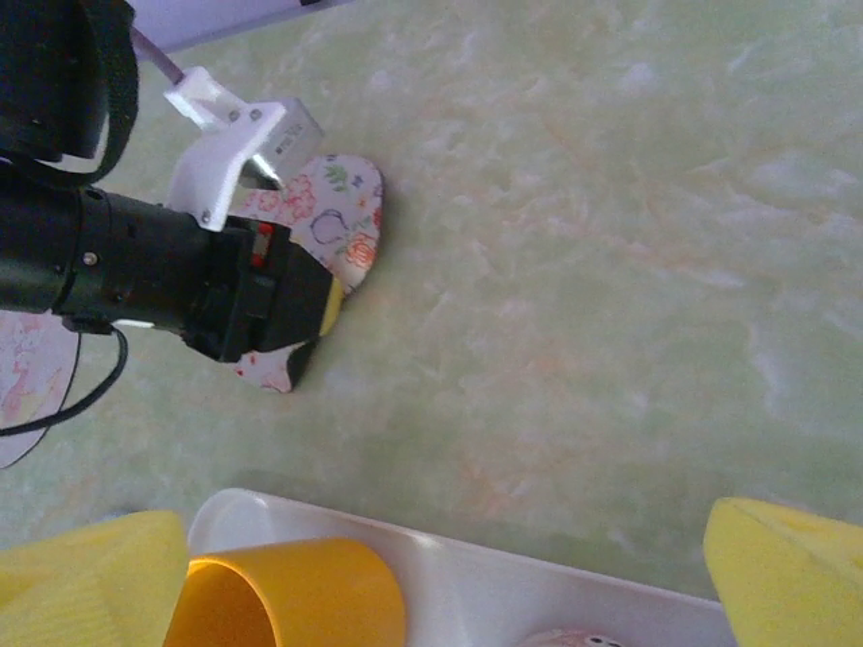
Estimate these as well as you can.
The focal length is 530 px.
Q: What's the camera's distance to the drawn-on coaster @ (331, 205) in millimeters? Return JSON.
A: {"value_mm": 348}
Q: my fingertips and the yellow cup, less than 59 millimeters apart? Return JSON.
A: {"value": false}
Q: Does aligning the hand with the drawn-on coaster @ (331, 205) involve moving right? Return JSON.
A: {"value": false}
